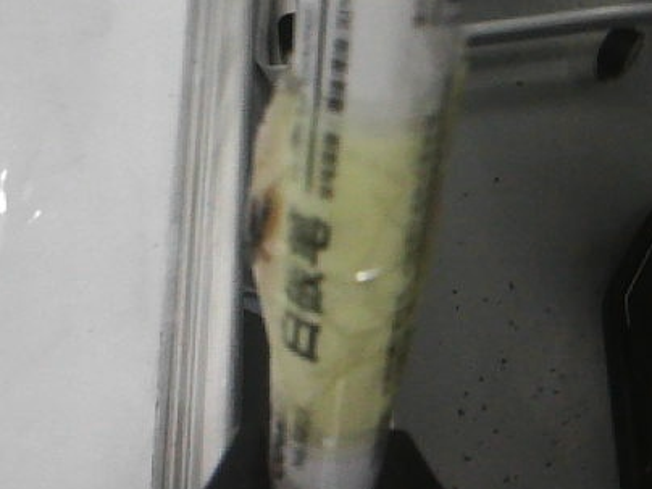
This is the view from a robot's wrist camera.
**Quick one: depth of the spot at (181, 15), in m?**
about 0.21 meters

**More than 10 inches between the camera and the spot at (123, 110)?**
no

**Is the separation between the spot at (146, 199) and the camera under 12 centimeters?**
no

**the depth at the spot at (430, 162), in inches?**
about 3 inches

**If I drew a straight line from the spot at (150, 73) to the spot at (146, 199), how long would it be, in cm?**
about 3 centimeters

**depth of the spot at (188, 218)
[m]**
about 0.20 meters

